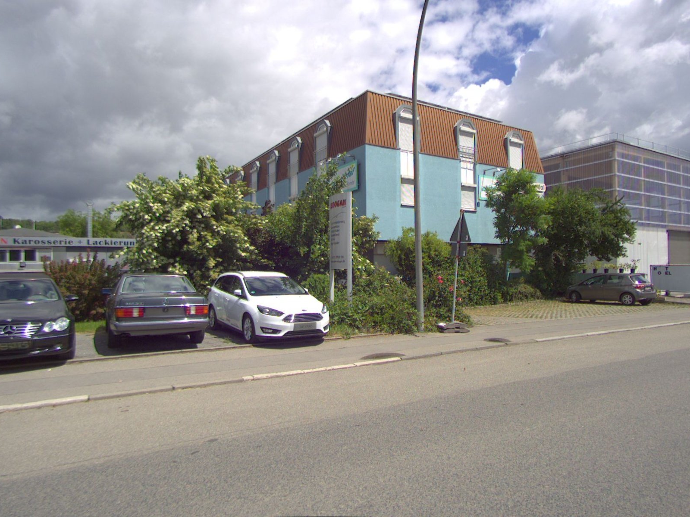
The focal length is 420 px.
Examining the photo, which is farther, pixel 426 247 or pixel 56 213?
pixel 56 213

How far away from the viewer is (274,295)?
8.77 meters

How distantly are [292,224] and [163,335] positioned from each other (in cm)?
636

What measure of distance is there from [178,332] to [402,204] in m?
16.5

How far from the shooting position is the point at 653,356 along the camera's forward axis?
25.7ft

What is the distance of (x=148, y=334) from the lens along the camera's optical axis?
901cm

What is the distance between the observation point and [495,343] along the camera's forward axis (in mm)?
9233

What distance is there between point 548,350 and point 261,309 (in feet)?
18.6

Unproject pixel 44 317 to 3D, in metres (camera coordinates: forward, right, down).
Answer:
(6.34, -4.64, 0.88)

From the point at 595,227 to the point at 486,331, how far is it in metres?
17.2

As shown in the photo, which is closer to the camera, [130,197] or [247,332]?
[247,332]

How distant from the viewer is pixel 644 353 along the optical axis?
7.99 metres

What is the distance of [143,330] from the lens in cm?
724

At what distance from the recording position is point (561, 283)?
84.0 ft

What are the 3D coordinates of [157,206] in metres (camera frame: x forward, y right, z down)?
(12.52, -5.66, -1.51)

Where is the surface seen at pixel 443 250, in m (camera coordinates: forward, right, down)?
(19.85, 4.49, -0.34)

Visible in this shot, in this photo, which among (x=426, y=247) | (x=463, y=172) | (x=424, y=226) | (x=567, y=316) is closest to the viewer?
(x=567, y=316)

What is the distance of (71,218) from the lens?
61675 millimetres

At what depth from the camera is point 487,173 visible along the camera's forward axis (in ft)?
90.2

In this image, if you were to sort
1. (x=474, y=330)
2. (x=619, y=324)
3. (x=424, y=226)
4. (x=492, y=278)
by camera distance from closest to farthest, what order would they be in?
(x=474, y=330), (x=619, y=324), (x=492, y=278), (x=424, y=226)

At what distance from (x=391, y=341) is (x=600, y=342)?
444 centimetres

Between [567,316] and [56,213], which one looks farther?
[56,213]

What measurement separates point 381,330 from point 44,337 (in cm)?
675
